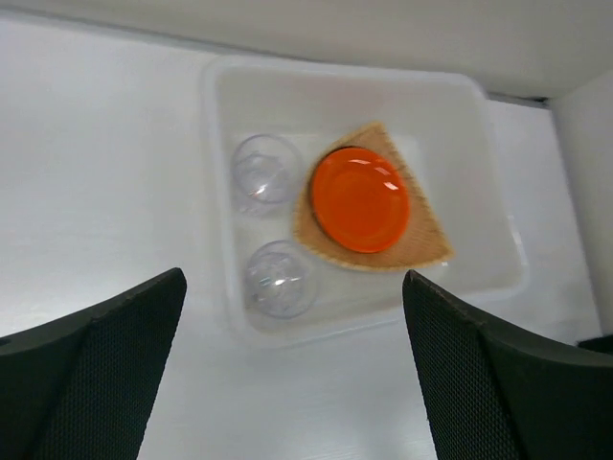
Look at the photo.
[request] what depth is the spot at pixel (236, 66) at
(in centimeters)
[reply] ~41.0 cm
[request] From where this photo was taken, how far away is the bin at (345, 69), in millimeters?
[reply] ~470 mm
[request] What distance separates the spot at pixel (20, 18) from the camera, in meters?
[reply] ~0.451 m
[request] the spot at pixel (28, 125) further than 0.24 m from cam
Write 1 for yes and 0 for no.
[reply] 1
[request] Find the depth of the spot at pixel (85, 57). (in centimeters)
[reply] ~46.7 cm
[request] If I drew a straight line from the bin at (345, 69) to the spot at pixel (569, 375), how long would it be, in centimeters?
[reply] ~47.3 cm
